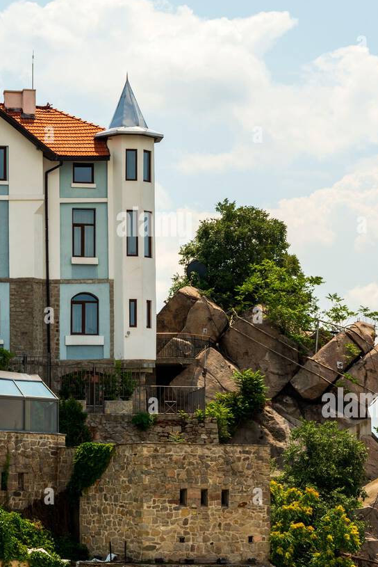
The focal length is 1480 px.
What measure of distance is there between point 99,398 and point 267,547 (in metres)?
13.9

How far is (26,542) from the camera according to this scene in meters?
43.3

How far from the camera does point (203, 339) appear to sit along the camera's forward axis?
61.1 metres

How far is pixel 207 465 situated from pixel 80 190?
1805 cm

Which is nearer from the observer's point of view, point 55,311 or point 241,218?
point 55,311

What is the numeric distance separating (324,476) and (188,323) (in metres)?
11.4

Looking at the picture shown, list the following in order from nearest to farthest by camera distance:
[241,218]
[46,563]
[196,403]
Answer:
[46,563] < [196,403] < [241,218]

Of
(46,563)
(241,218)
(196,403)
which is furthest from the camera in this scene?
(241,218)

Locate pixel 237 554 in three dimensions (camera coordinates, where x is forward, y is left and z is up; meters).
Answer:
(45.19, -1.49, -8.21)

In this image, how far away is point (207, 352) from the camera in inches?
2351

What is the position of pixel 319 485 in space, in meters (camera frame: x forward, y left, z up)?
(52.97, -4.63, -7.17)

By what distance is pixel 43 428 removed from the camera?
47115mm

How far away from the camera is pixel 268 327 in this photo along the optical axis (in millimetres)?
61634

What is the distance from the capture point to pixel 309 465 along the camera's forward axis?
5345cm

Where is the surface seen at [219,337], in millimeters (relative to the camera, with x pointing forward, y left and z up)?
(61812, -1258, -2228)

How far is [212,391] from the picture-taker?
191 feet

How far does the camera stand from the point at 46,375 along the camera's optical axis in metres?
58.2

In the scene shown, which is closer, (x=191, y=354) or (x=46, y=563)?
(x=46, y=563)

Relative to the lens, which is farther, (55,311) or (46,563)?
(55,311)

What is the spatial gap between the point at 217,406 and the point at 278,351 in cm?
524

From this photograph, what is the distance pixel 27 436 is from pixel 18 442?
0.43 m

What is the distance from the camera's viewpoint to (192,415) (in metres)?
56.1

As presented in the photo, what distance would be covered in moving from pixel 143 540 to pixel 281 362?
17.4 m
